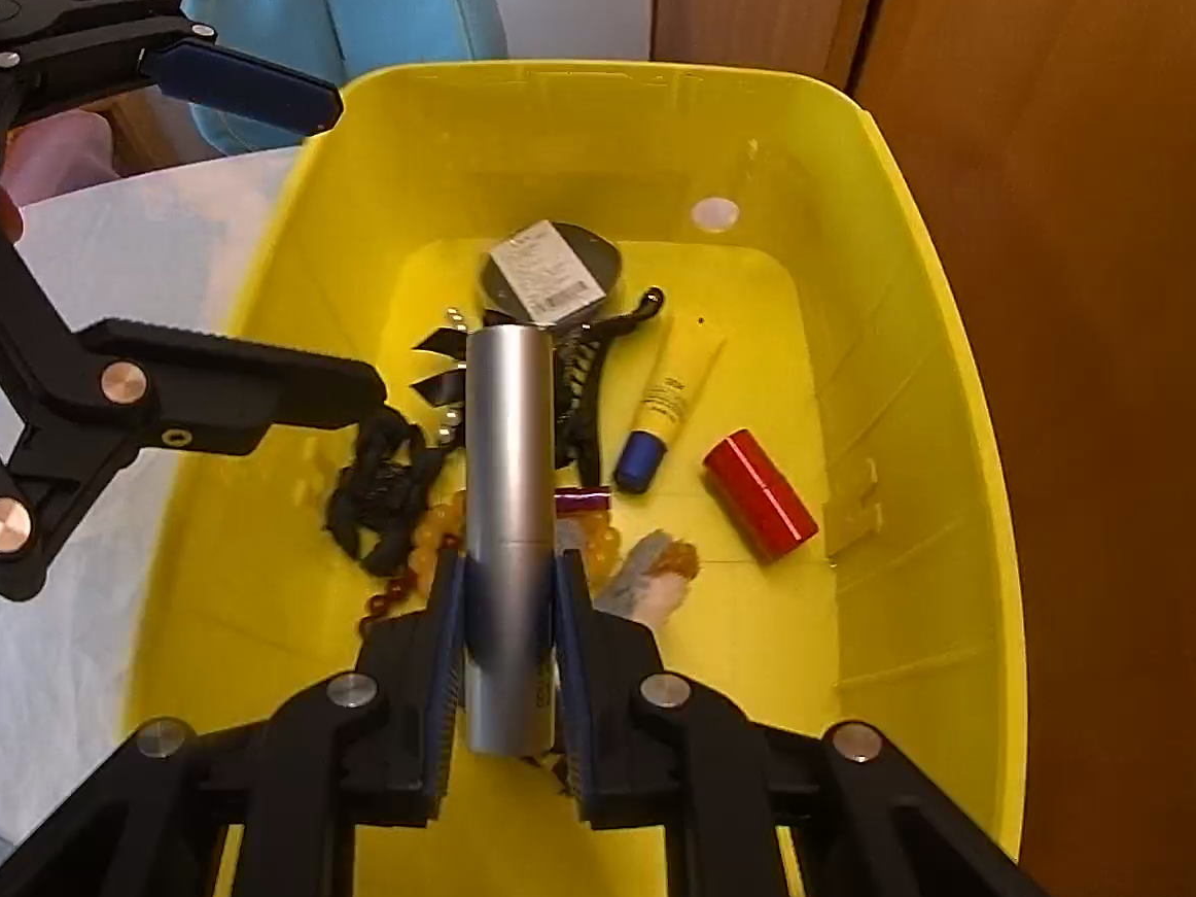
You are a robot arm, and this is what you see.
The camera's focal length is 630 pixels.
The span of the label at pixel (550, 280) from edge to edge is 1.4 inches.
The camera is separated from the label at pixel (550, 280) by 11.8 inches.
A string stretched from the smooth grey metal cylinder tube at pixel (509, 359) to the red cylinder at pixel (744, 480) would measure 6.2 inches.
A gripper closing on the smooth grey metal cylinder tube needs an opening of about 0.6 inches.
